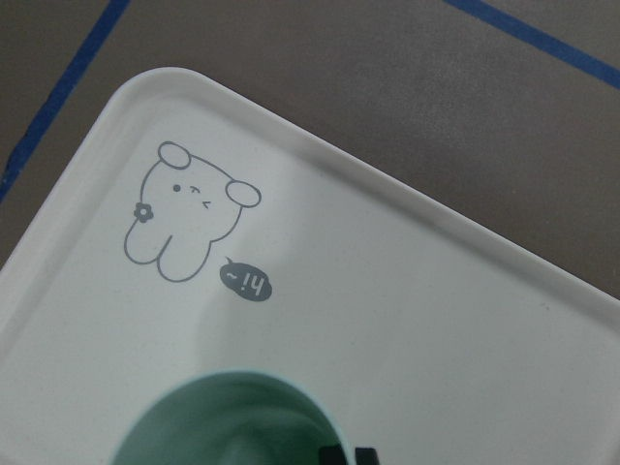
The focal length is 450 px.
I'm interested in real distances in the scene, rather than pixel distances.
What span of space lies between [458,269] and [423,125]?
8.0 centimetres

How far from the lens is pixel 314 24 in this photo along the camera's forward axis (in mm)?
248

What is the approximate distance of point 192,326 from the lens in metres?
0.228

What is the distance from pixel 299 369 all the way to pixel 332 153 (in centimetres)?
11.2

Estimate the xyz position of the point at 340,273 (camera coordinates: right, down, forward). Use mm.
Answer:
(16, 22, 230)

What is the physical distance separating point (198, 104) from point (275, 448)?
0.586 ft

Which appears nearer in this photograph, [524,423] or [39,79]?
[524,423]

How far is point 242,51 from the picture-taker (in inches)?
9.72

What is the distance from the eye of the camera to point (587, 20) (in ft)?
0.819

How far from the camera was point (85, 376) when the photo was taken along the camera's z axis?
8.84 inches

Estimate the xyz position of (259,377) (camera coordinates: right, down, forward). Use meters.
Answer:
(-0.022, 0.062, 0.189)

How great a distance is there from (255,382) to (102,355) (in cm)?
8.9

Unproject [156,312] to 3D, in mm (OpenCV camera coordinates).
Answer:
(-79, 42, 228)

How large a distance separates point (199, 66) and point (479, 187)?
0.166 m

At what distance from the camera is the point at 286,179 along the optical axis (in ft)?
0.771

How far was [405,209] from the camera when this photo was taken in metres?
0.232

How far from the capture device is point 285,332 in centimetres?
22.7

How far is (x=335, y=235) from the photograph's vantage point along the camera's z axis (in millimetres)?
232

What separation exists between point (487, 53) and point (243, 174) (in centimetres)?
15.0

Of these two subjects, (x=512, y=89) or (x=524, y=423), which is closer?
(x=524, y=423)
